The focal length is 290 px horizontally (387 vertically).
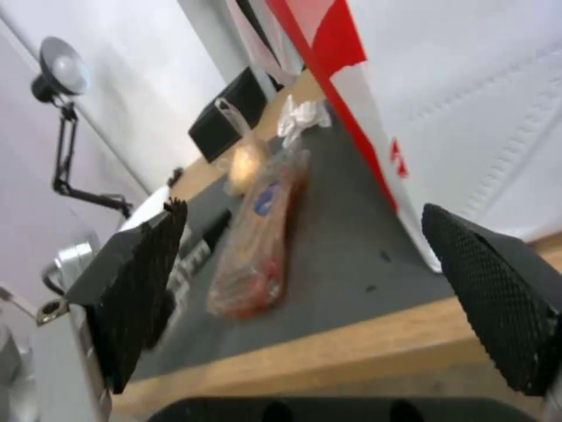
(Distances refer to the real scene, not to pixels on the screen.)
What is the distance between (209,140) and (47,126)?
2.113ft

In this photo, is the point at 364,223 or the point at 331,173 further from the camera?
the point at 331,173

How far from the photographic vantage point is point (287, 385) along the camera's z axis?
26.9 centimetres

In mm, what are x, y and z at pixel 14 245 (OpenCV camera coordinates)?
(-967, 97, 1017)

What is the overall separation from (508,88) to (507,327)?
0.360 feet

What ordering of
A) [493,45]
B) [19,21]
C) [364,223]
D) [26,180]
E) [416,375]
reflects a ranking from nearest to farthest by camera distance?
[493,45] → [416,375] → [364,223] → [19,21] → [26,180]

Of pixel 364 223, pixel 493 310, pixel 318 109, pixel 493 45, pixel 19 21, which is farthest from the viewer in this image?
pixel 19 21

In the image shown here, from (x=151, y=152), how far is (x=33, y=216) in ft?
1.598

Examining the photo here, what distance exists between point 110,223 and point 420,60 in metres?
1.272

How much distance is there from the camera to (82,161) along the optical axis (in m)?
1.074

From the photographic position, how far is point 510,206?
0.172 meters

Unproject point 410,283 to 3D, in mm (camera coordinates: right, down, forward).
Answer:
(106, 45, 233)

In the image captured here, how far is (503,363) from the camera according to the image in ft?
0.266

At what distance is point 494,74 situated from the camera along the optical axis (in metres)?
0.144

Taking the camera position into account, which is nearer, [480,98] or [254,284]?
[480,98]

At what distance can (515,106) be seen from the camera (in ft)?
0.481

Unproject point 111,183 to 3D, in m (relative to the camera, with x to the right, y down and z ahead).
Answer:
(-0.681, -0.079, 1.125)

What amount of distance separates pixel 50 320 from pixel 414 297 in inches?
8.93

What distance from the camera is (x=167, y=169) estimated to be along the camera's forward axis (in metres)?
1.116

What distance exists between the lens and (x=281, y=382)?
270mm

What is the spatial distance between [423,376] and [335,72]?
0.174 meters

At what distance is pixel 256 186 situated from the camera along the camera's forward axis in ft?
1.443

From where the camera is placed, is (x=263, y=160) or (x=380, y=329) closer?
(x=380, y=329)
